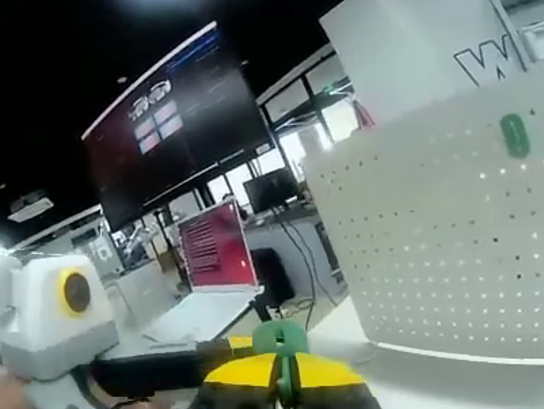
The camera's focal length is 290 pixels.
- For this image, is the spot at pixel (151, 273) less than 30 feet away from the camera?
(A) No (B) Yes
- B
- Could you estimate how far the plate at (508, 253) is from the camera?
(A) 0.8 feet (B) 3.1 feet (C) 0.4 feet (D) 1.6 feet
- A
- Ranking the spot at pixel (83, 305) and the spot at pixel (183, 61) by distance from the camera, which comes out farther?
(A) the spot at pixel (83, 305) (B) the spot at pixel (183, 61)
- B
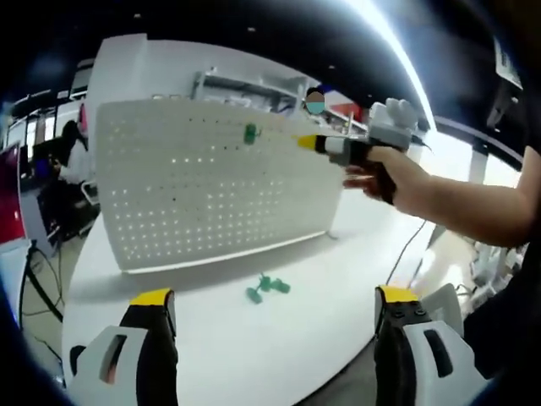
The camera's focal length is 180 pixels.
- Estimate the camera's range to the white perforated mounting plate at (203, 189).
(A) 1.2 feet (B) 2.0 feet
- A
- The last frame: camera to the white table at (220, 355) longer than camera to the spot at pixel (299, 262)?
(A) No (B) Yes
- A
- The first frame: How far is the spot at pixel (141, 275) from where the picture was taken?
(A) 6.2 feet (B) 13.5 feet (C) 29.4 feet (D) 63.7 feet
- B
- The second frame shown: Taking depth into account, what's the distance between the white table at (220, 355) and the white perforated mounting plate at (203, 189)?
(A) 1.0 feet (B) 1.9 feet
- A
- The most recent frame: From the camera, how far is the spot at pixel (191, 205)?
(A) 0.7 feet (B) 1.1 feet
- B
